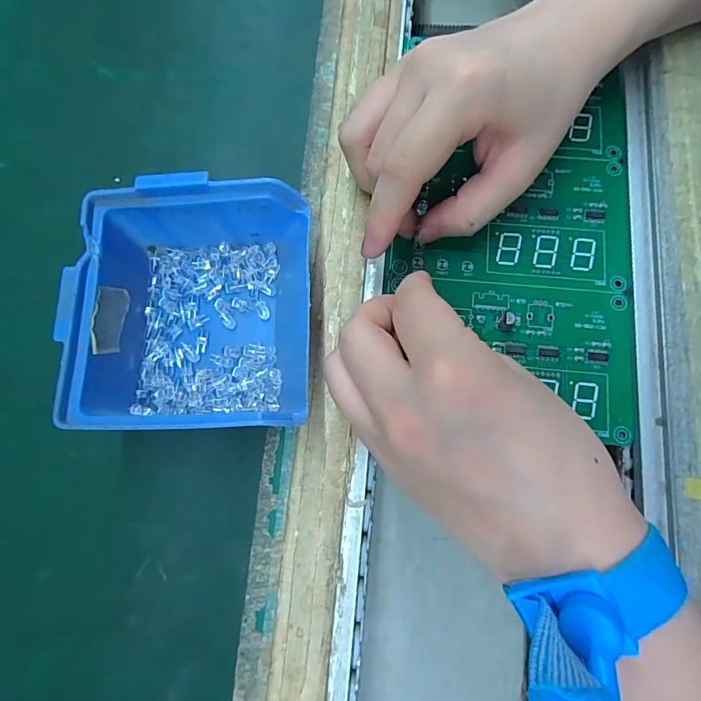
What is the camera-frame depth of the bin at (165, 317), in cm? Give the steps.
Edge pixels: (181, 173), (181, 429)
Real size across the line of sight ≈ 11.5 cm
Size in the image = 429 - 173 = 256 px
Focal length ≈ 440 px
Depth = focal length · real size / size in the image = 440 · 11.5 / 256 = 19.8 cm
